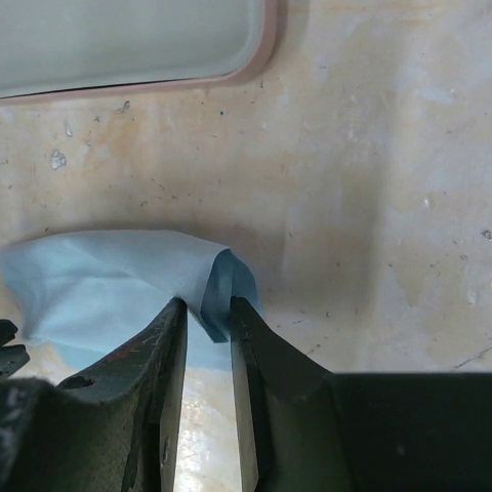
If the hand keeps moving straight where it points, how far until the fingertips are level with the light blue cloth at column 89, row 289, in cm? Close to 2.4 centimeters.
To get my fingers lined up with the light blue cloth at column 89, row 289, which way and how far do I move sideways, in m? Just about 0.056 meters left.
